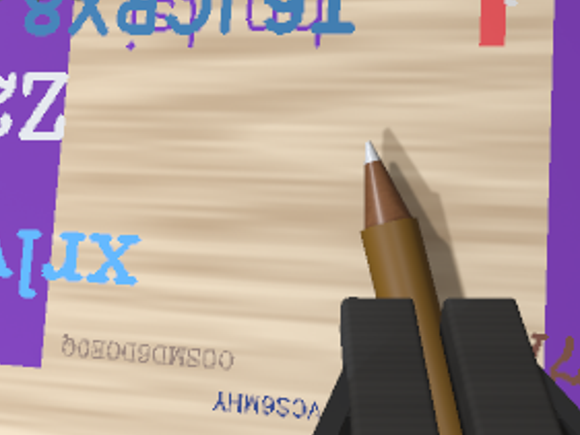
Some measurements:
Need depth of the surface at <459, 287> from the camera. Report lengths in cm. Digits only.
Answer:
18.9
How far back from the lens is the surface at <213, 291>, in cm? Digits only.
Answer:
19.9
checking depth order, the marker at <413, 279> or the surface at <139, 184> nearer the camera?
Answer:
marker at <413, 279>
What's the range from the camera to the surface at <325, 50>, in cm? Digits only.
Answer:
20.0
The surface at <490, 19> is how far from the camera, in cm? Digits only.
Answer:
19.3
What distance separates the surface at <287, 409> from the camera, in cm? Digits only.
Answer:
19.3
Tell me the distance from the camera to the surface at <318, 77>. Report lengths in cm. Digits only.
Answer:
20.0
